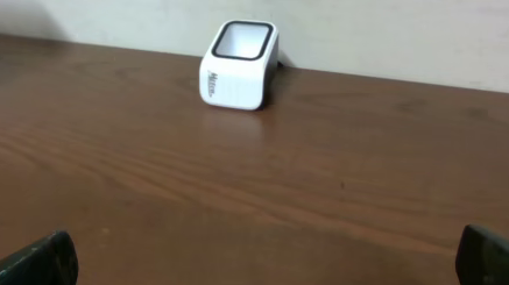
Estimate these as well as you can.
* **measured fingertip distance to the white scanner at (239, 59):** 0.41 metres
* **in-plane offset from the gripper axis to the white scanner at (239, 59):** 0.03 metres to the left / 0.05 metres down
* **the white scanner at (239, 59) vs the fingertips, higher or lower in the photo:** higher
